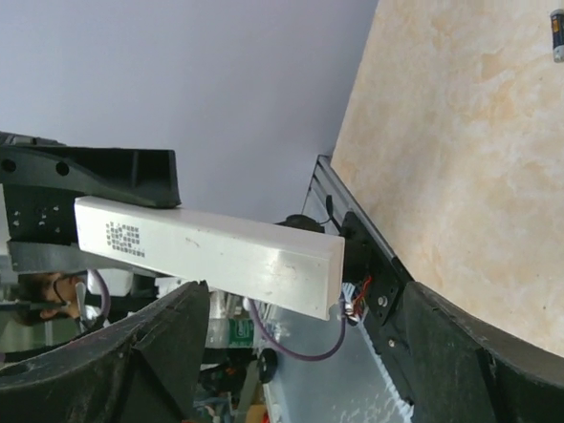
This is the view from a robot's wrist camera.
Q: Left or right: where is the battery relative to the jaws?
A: right
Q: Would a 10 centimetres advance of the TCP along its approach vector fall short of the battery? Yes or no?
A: Yes.
